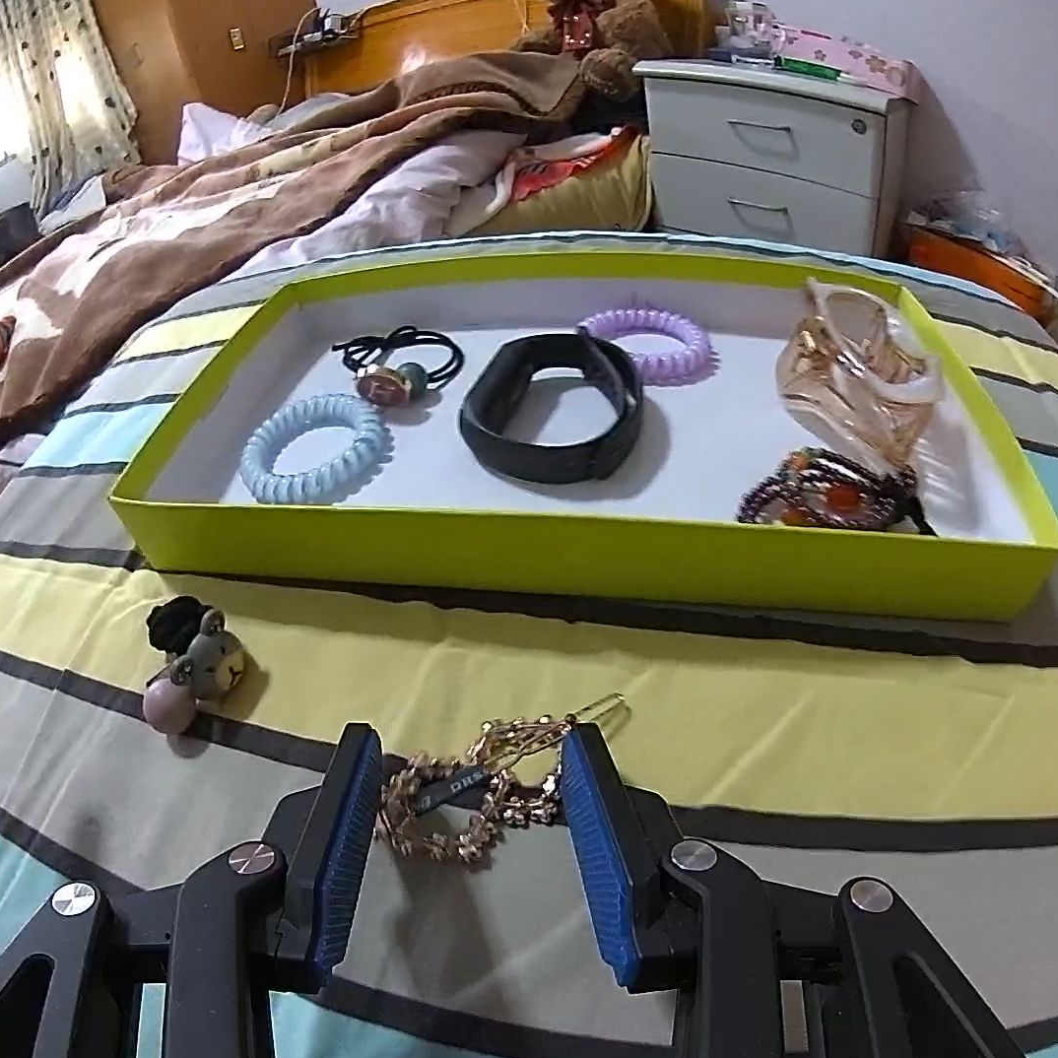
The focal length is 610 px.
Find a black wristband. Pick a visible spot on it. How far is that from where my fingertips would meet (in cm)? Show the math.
Where the fingertips would meet: pixel (471, 758), depth: about 12.9 cm
Black wristband: pixel (605, 366), depth: about 18.8 cm
Ahead = object depth - fingertip depth = 18.8 - 12.9 = 5.9 cm
Right of the fingertips: about 4.5 cm
Down from the fingertips: about -11.1 cm
Straight-line distance = sqrt(ahead^2 + right^2 + down^2) = sqrt(5.9^2 + 4.5^2 + (-11.1)^2) = 13.4 cm
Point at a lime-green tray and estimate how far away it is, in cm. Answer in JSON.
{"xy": [566, 554], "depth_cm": 13.8}
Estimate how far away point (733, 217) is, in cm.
76.8
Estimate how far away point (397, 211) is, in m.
0.579
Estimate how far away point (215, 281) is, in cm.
53.2
